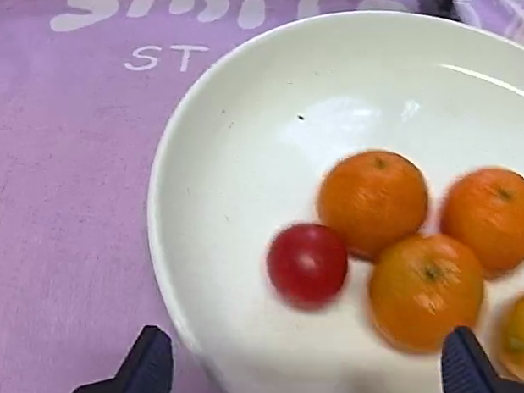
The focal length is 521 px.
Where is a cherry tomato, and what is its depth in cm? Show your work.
Location: (307, 264)
Endpoints: (295, 307), (317, 225)
Span in the image = √((317 - 295)² + (307 - 225)²) = 85 px
True span ≈ 3.0 cm
Depth = focal length × true span / span in the image = 521 × 3.0 / 85 = 18.4 cm
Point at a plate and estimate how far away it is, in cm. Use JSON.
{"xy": [245, 125], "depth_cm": 23.7}
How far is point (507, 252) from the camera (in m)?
0.190
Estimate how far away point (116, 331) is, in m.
0.185
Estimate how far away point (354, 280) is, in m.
0.204
